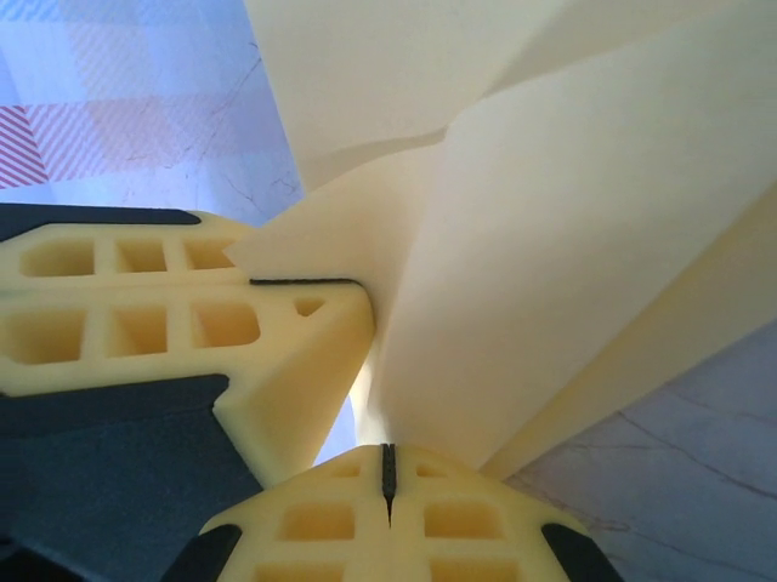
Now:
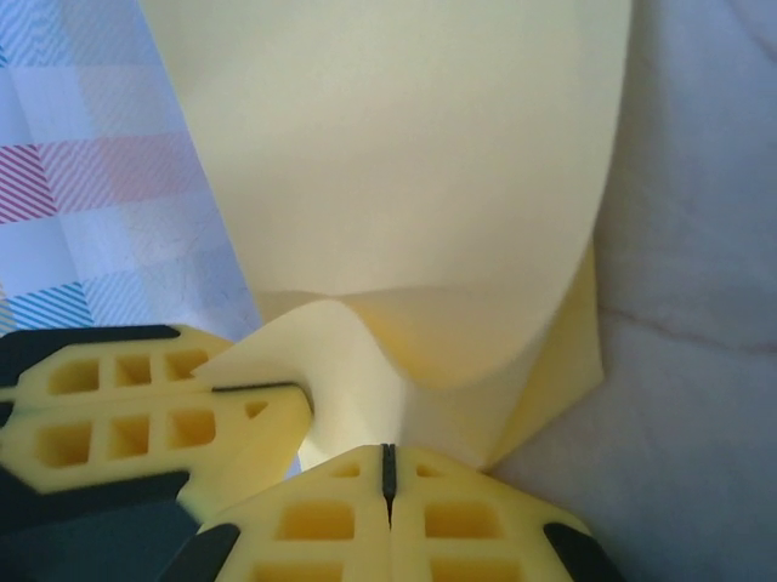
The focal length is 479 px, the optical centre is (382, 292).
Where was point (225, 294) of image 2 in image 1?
[250, 198]
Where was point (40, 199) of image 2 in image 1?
[30, 164]
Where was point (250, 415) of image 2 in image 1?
[303, 313]
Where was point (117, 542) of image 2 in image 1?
[124, 476]
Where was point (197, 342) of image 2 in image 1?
[225, 231]
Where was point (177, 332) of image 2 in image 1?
[198, 219]
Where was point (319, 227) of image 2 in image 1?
[416, 20]
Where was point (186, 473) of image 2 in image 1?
[224, 378]
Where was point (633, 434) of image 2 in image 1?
out of view
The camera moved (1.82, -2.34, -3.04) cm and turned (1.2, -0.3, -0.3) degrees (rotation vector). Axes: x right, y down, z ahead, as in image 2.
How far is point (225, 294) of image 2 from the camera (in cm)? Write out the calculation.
In image 1: (250, 198)
Lens distortion: small
Corrected for the turn = (250, 198) rotated by (-1.2, 0.3, 0.3) degrees = (254, 208)
Parallax in y = 208 - 294 = -86 px
Pixels from centre = 208 - 292 = -84 px
Depth = (focal length · move down - pixels from centre · move ahead) / parallax = (479 · (-2.34) - (-84) · (-3.04)) / (-86) = (-1120.86 - 255.36) / (-86) = -1376.22 / (-86) = 16.0 cm
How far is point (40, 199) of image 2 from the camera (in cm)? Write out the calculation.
In image 1: (30, 164)
Lens distortion: small
Corrected for the turn = (30, 164) rotated by (-1.2, 0.3, 0.3) degrees = (36, 173)
Parallax in y = 173 - 199 = -26 px
Pixels from centre = 173 - 292 = -119 px
Depth = (focal length · move down - pixels from centre · move ahead) / parallax = (479 · (-2.34) - (-119) · (-3.04)) / (-26) = (-1120.86 - 361.76) / (-26) = -1482.62 / (-26) = 57.0 cm
